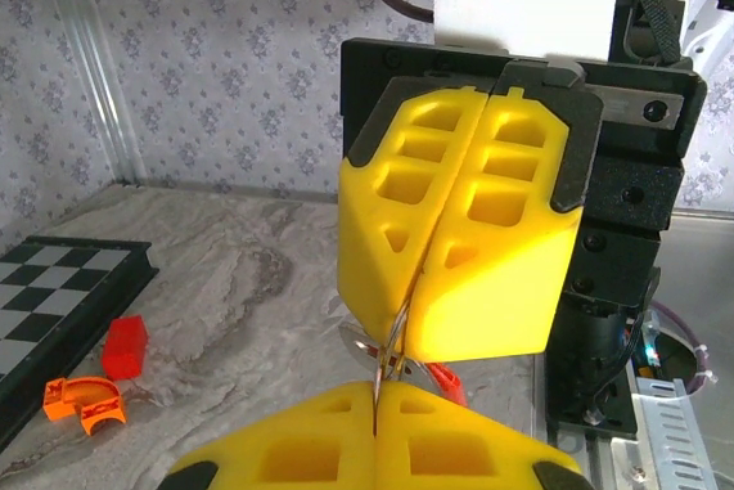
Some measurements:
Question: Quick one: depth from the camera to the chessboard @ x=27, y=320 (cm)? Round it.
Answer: 51 cm

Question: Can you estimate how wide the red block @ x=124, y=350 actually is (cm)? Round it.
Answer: 4 cm

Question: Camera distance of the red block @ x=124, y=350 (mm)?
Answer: 482 mm

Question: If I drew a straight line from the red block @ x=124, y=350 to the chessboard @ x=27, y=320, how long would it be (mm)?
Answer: 116 mm

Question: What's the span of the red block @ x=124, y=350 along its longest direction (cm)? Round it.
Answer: 6 cm

